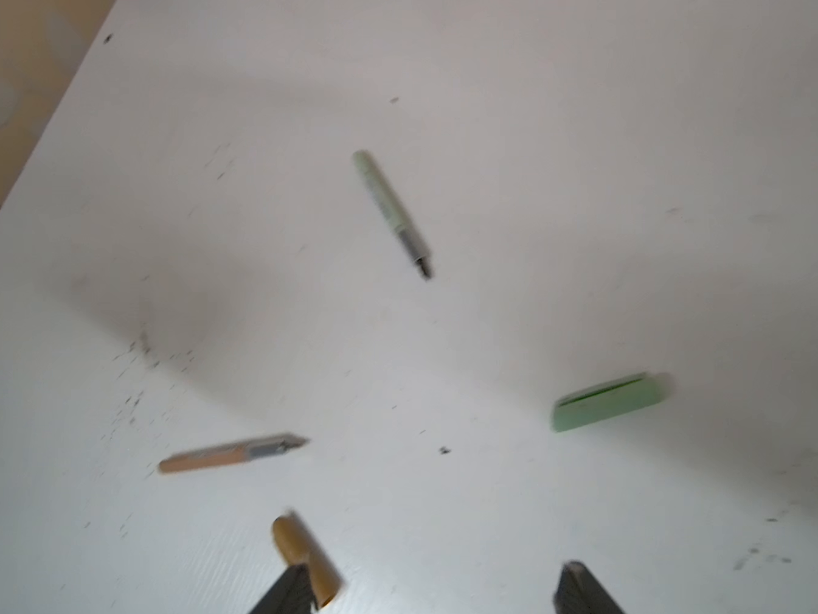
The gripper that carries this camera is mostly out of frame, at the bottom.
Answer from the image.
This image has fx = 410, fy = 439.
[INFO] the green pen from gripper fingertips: 26.0 cm.
